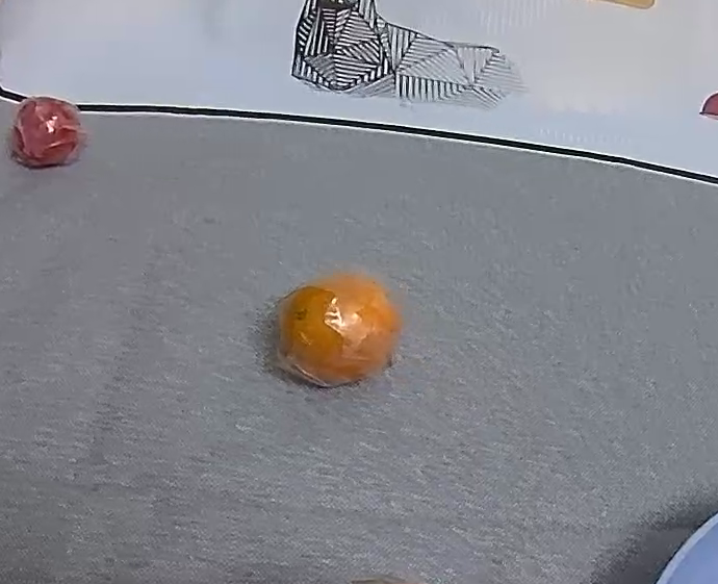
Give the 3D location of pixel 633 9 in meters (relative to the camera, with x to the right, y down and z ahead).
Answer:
(0.162, -0.180, 0.434)

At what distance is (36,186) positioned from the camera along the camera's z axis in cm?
33.5

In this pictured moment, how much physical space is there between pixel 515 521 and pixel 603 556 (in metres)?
0.033

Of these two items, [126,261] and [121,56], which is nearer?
[126,261]

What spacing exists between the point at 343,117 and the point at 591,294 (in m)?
0.154

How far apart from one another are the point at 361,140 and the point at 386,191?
4.0 cm

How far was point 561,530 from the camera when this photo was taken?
0.246 m

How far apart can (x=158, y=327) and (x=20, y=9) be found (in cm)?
22.7

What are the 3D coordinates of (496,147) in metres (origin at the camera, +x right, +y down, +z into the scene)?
(0.068, -0.074, 0.384)

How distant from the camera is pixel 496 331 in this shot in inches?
11.94

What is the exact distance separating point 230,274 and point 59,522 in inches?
4.77

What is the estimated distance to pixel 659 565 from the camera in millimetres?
239

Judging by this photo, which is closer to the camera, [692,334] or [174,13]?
[692,334]

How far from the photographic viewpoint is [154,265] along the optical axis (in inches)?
12.10

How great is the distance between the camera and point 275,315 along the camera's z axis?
0.296 metres

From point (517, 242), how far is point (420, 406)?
10.2 cm

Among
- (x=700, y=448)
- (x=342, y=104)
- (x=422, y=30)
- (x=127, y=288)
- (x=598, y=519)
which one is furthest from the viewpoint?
(x=422, y=30)

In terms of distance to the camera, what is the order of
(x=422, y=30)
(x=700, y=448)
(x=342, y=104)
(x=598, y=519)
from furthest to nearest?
(x=422, y=30), (x=342, y=104), (x=700, y=448), (x=598, y=519)

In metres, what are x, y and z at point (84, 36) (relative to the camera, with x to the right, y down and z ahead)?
(-0.153, -0.148, 0.401)

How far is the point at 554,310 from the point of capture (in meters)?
0.314

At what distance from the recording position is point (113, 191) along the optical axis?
1.104 feet

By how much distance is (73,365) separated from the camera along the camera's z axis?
27.1 centimetres
